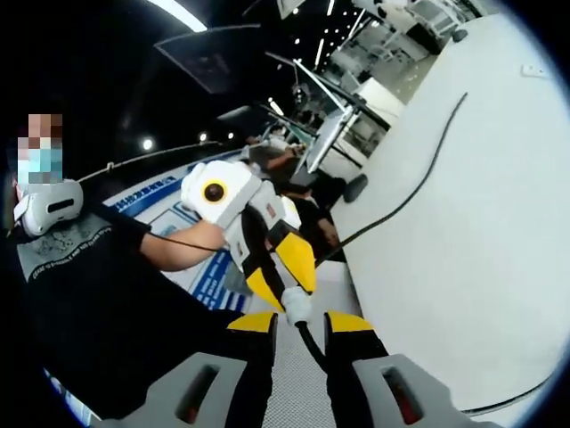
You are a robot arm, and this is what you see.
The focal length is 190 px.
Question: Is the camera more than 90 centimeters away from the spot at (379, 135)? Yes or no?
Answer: Yes.

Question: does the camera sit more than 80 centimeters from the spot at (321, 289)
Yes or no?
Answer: No.

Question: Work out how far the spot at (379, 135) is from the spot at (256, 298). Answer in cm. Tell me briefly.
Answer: Somewhere around 263.3 centimeters.

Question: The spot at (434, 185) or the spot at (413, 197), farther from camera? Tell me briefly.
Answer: That would be the spot at (413, 197).

